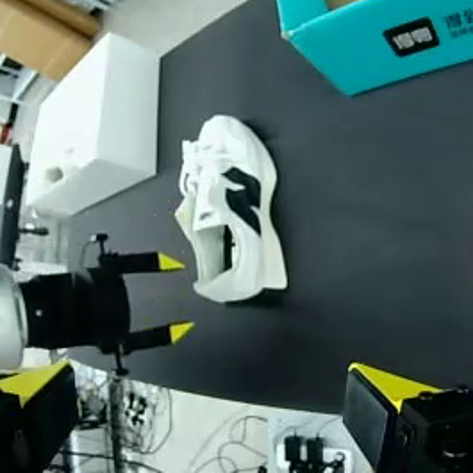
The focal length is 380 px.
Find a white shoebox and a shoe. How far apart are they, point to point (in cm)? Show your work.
White shoebox: pixel (97, 124), depth ≈ 64.8 cm
Shoe: pixel (229, 177), depth ≈ 49.6 cm
Difference in the image plane ≈ 26.7 cm
Depth difference = 64.8 − 49.6 = 15.2 cm
Distance = √(difference in the image plane² + depth difference²) = √(26.7² + 15.2²) = 30.7 cm
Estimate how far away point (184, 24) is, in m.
2.234
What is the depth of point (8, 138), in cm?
488.9
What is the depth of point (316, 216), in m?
0.482
